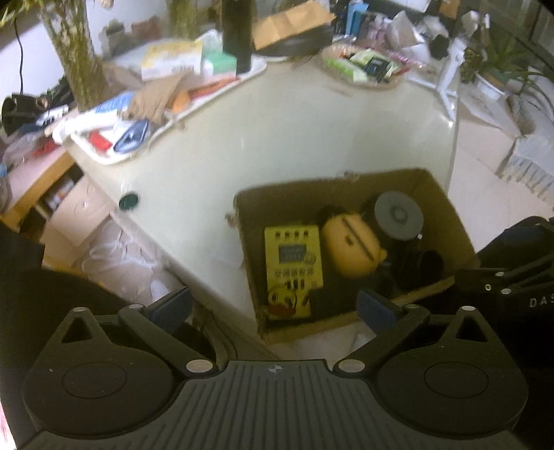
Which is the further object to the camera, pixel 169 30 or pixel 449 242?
pixel 169 30

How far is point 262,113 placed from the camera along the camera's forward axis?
427mm

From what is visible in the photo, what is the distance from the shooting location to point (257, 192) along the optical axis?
242 mm

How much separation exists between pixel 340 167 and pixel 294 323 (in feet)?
0.793

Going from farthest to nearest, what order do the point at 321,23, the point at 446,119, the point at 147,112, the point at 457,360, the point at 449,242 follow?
the point at 446,119
the point at 321,23
the point at 147,112
the point at 449,242
the point at 457,360

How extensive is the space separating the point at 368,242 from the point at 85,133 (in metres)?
0.518

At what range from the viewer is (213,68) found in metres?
0.420

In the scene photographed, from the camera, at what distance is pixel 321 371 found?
58 millimetres

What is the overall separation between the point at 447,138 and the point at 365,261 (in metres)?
0.422

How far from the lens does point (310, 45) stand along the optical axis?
1.702 feet

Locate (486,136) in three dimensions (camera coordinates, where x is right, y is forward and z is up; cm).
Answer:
(112.2, 94.9, 50.0)

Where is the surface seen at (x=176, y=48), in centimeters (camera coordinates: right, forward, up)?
(-19.0, 37.7, 35.0)

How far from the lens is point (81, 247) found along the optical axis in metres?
0.698

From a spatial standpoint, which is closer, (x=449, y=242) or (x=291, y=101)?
(x=449, y=242)

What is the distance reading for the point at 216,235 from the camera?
299 mm

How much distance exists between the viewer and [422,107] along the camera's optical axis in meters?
0.496

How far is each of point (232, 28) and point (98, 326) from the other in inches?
22.01

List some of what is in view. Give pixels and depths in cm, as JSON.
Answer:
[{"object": "cream table", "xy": [277, 138], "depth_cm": 39.1}, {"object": "yellow flat pack", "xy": [293, 256], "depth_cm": 23.5}, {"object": "grey disc lid", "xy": [398, 215], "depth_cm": 24.9}, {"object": "open cardboard box", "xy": [447, 208], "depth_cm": 24.5}, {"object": "yellow rounded toy", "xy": [353, 242], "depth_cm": 24.2}]
